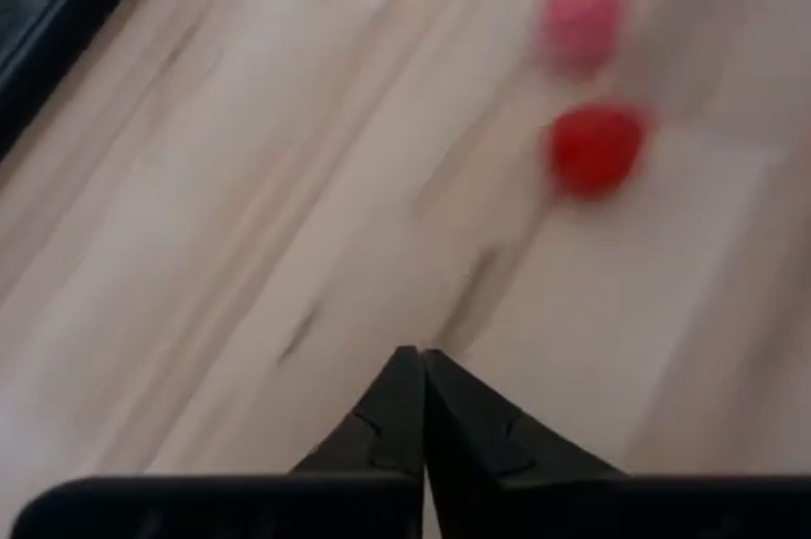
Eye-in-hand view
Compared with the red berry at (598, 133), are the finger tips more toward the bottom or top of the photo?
bottom
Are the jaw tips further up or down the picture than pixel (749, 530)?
up
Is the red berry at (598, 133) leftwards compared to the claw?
no
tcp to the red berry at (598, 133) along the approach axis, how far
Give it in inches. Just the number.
1.5
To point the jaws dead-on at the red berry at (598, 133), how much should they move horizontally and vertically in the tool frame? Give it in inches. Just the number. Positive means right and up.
(1.8, 1.9)
